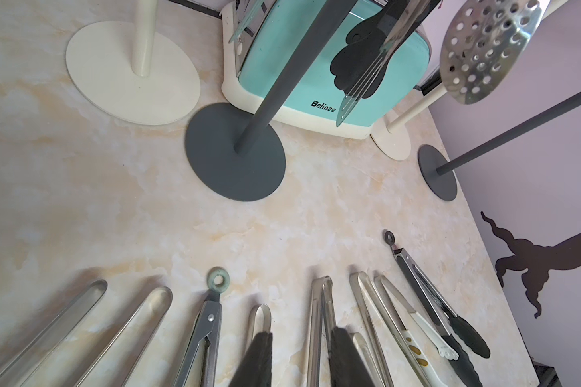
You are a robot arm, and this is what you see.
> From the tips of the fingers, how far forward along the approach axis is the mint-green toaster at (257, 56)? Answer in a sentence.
Depth-wise, along the approach, the mint-green toaster at (257, 56) lies in front of the fingers by 29.3 cm.
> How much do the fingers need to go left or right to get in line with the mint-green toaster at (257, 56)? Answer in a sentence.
Measured left/right from the fingertips, the mint-green toaster at (257, 56) sits 4.9 cm to the left.
